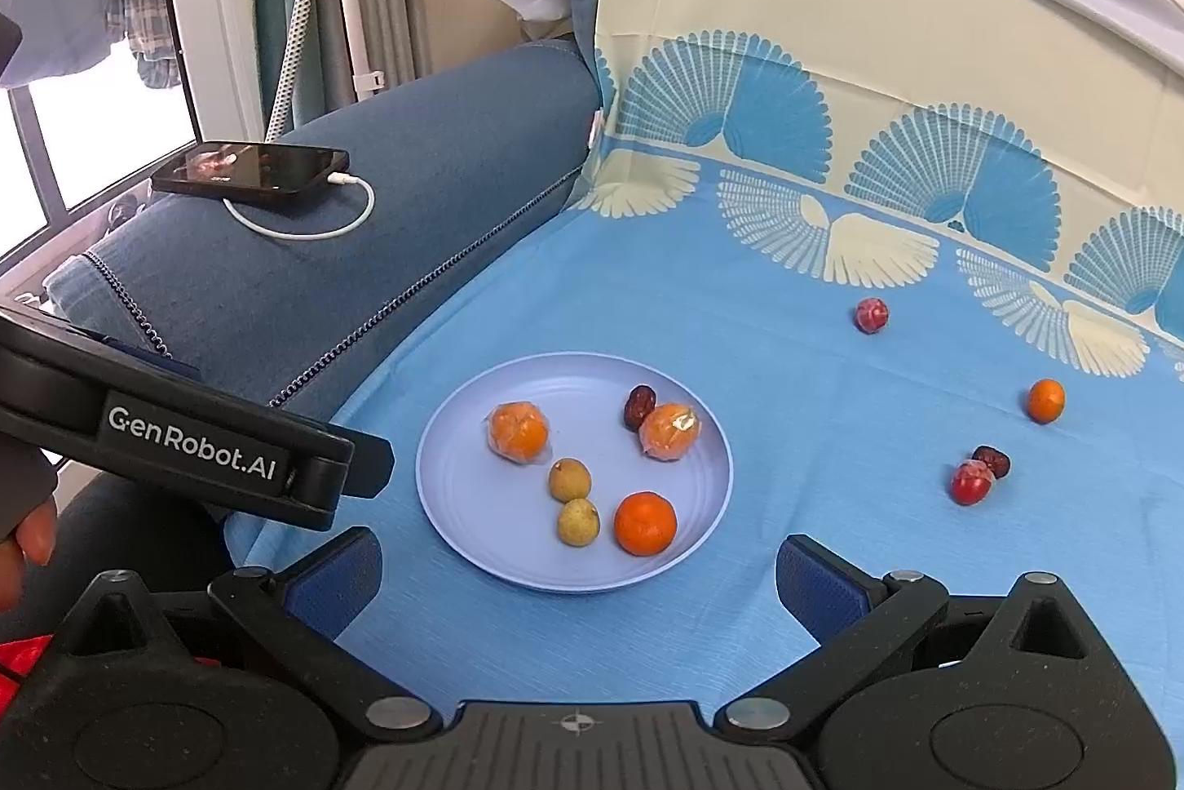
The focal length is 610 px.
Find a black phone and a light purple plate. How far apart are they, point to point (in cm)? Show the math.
Black phone: at (251, 166), depth ≈ 37.8 cm
Light purple plate: at (488, 556), depth ≈ 33.9 cm
Offset across the image ≈ 32.0 cm
Depth offset = 37.8 − 33.9 = 3.9 cm
Straight-line distance = √(offset across the image² + depth offset²) = √(32.0² + 3.9²) = 32.2 cm
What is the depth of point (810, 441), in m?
0.41
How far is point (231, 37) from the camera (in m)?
0.84
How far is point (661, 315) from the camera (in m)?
0.53
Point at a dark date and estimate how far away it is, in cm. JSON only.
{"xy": [638, 407], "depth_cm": 41.0}
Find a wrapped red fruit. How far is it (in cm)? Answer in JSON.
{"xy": [872, 316], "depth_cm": 49.1}
